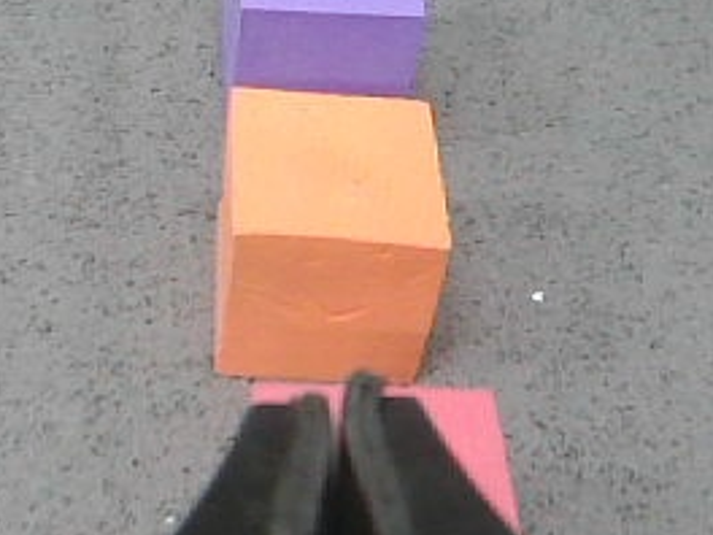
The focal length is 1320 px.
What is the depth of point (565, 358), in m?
0.411
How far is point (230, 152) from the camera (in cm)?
37.2
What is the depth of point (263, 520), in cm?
9.5
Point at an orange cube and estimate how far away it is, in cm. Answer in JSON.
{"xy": [333, 247], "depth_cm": 34.9}
